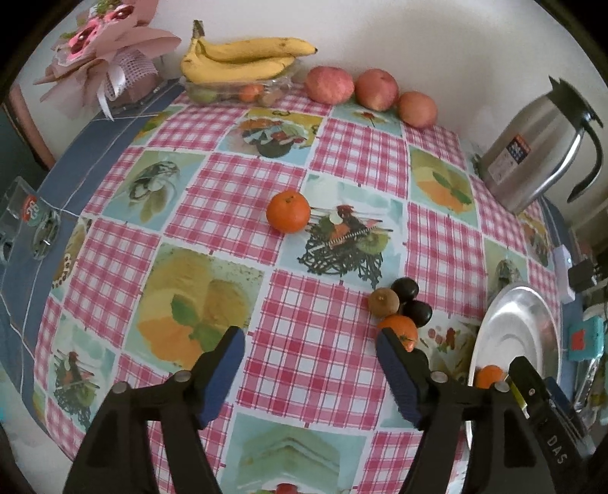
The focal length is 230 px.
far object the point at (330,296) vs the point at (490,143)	the point at (490,143)
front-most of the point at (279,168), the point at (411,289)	the point at (411,289)
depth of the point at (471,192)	0.27 m
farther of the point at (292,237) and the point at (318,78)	the point at (318,78)
